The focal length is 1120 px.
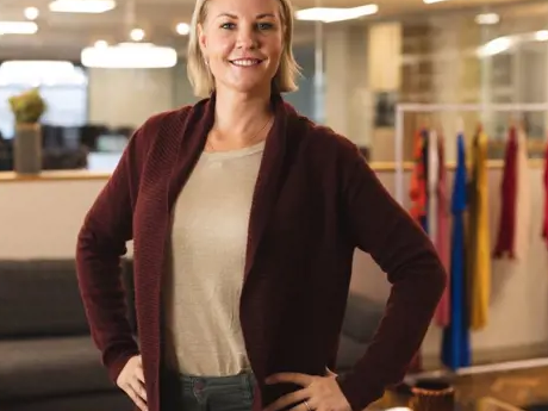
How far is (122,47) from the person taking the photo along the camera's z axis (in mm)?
5729

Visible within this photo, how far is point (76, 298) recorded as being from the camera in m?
5.04

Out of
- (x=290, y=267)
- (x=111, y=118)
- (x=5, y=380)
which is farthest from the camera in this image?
(x=111, y=118)

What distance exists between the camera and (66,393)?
444 centimetres

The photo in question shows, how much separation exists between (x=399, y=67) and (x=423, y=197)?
41.8 inches

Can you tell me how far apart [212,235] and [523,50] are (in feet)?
17.4

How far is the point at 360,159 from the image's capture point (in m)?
1.59

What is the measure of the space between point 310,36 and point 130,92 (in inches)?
42.1

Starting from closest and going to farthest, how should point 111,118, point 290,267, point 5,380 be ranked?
point 290,267 → point 5,380 → point 111,118

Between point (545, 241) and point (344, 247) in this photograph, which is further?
point (545, 241)

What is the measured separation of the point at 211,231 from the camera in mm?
1555

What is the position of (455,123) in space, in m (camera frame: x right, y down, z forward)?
(1.05, -0.47, 6.50)

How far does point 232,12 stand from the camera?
158cm

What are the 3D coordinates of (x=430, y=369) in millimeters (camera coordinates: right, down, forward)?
(848, 891, 6095)

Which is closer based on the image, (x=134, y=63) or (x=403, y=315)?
(x=403, y=315)

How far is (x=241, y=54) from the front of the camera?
1.58 meters

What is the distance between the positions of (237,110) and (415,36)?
4846mm

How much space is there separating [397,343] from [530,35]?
5242mm

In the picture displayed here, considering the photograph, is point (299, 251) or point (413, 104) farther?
point (413, 104)

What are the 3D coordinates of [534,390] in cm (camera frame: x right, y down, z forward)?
(132, 94, 572)

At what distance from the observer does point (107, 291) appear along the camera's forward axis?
1.76 m

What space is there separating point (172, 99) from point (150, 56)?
0.80 ft

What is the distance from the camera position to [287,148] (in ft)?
5.18
